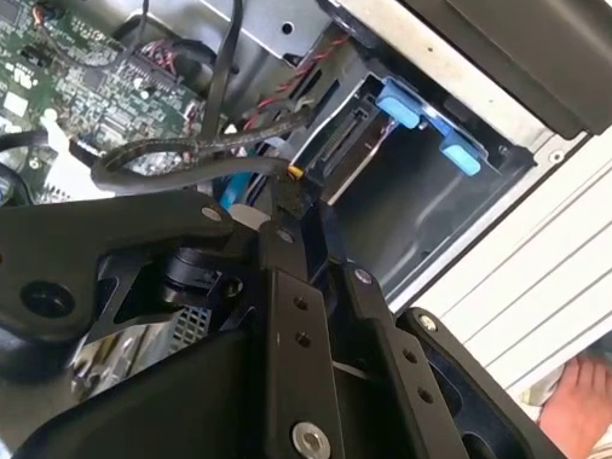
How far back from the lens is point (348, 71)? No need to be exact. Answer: 8 in or so.
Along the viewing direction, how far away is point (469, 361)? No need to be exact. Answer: Maybe 4 in.
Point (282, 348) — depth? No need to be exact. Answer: It's 3 in away.
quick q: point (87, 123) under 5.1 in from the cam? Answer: No
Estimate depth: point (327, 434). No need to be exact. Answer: I'd estimate 3 in.
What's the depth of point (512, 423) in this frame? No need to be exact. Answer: 4 in or so.
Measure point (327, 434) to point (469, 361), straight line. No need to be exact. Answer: The distance is about 2 in.
